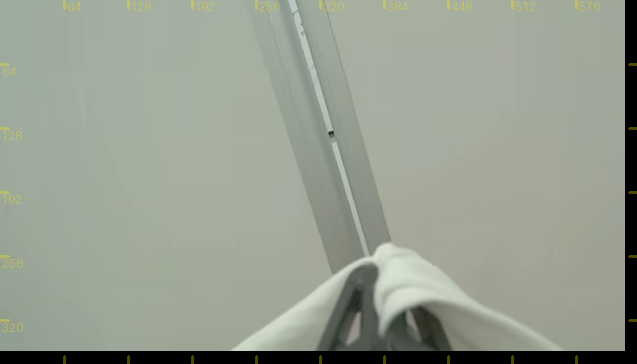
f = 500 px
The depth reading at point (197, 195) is 63 centimetres.
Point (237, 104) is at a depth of 58 centimetres.
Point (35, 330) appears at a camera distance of 85 centimetres.
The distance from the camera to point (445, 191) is 47 centimetres.
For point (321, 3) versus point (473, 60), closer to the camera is point (473, 60).
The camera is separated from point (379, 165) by 50 centimetres.
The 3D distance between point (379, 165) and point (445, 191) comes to 7 centimetres.
